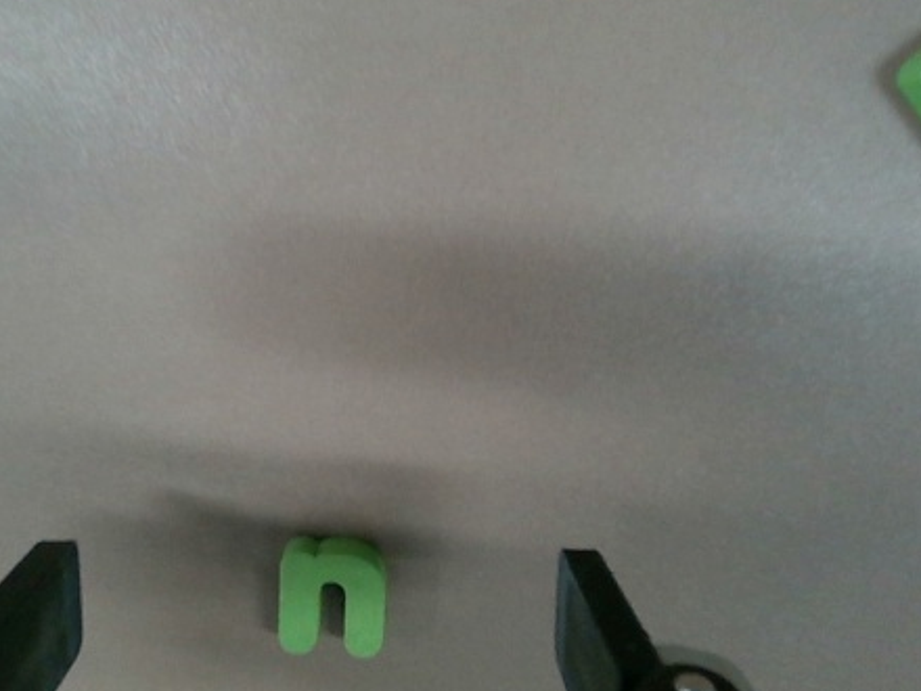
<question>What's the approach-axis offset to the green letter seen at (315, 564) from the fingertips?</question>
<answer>0.5 in</answer>
